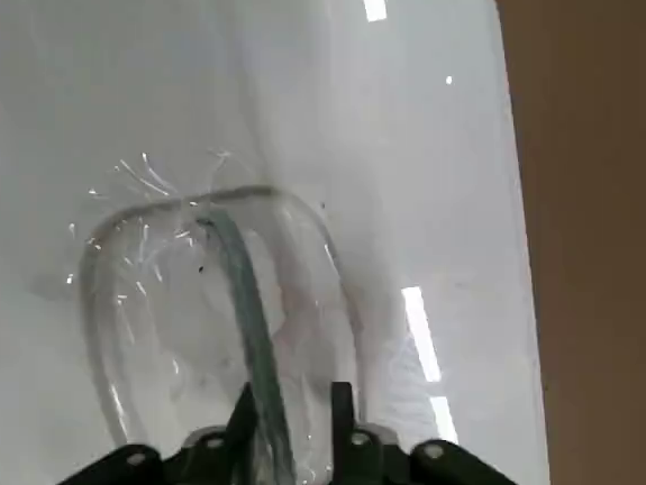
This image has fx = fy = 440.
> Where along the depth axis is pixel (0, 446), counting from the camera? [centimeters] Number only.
17.9
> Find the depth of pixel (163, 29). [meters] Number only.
0.160
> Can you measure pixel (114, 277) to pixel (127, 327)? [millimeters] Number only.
21
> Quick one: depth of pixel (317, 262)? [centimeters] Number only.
18.1
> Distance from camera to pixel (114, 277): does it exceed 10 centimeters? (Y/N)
Y
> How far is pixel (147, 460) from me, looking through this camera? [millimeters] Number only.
102
